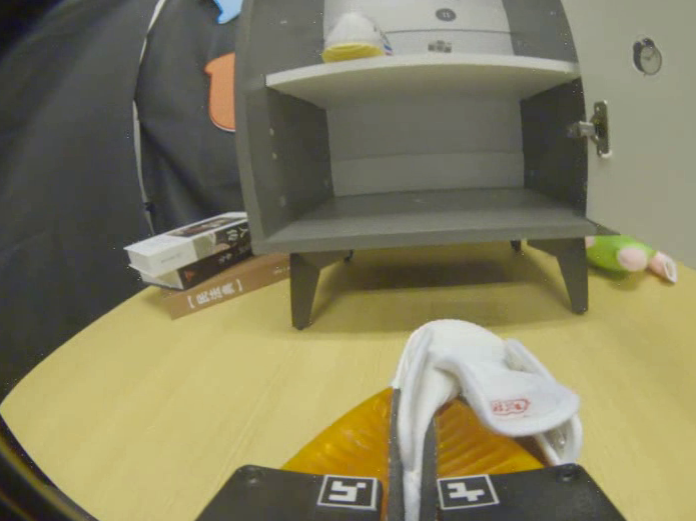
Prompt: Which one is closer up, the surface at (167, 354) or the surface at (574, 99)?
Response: surface at (574, 99)

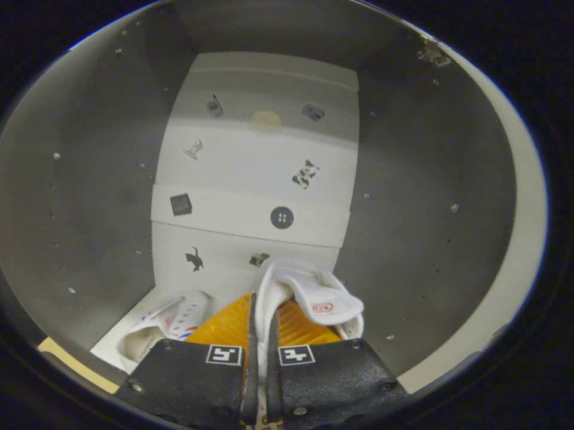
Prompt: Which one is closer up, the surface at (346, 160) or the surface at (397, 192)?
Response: surface at (397, 192)

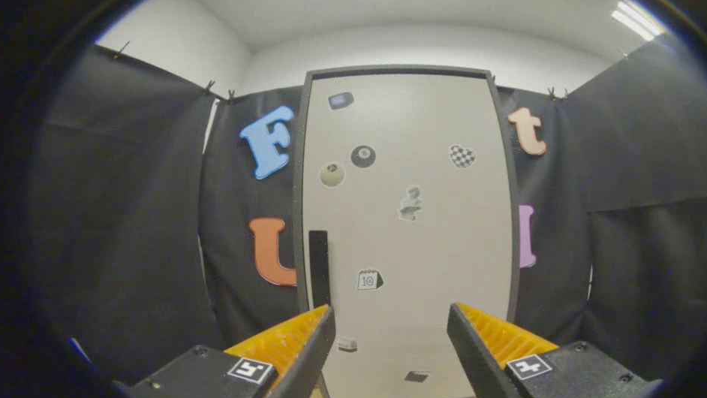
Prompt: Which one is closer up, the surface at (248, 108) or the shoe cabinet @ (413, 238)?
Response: shoe cabinet @ (413, 238)

